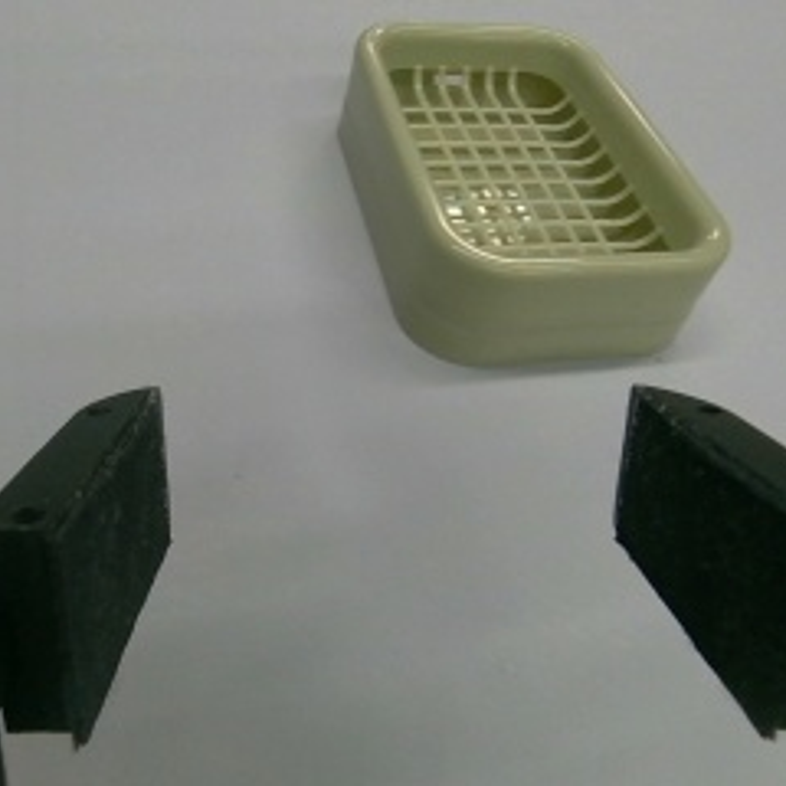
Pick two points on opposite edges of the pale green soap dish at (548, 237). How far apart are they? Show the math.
Real size ~ 9.4 cm
Edges: (362, 201), (689, 176)
Size in the image = sqrt((689 - 362)**2 + (201 - 176)**2) = 328 px
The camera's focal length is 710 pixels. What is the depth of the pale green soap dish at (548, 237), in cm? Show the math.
Depth = focal length * real size / size in the image = 710 * 9.4 / 328 = 20.3 cm
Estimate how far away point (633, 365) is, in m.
0.200
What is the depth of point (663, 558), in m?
0.093
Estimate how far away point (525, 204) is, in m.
0.213
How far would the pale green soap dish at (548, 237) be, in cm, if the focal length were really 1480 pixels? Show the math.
Depth = focal length * real size / size in the image = 1480 * 9.4 / 328 = 42.4 cm
